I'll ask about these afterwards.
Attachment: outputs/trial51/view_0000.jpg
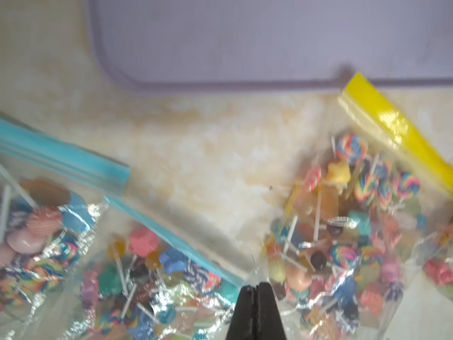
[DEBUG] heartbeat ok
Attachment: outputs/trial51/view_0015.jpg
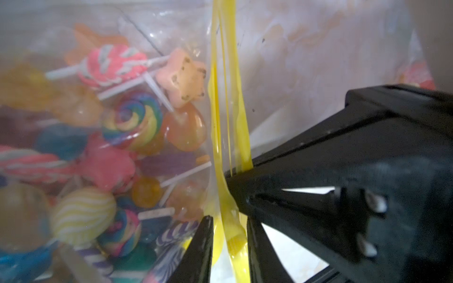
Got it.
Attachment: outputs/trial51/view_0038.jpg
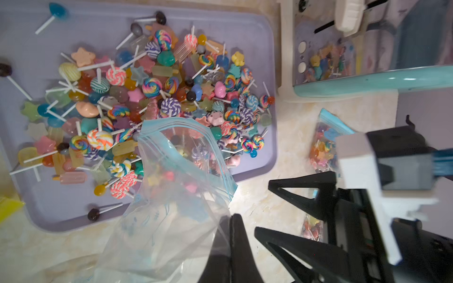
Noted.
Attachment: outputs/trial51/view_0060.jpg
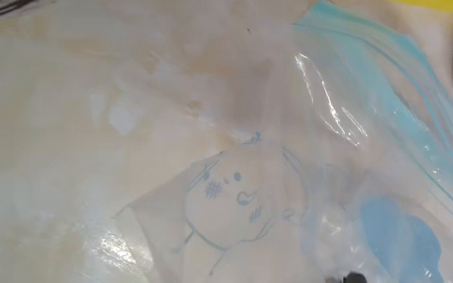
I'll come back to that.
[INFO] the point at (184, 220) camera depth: 18 cm
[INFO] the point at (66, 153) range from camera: 19 cm
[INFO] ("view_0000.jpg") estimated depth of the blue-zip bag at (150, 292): 21 cm
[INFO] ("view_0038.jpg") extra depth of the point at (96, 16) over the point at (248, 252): 13 cm
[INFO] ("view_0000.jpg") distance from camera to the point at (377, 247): 21 cm
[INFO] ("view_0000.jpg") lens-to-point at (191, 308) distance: 22 cm
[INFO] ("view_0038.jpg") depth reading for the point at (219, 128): 25 cm
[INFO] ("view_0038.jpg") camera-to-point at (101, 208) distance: 24 cm
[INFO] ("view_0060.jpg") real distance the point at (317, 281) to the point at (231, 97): 9 cm
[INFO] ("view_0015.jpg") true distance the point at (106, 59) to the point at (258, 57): 8 cm
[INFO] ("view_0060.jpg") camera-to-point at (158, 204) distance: 19 cm
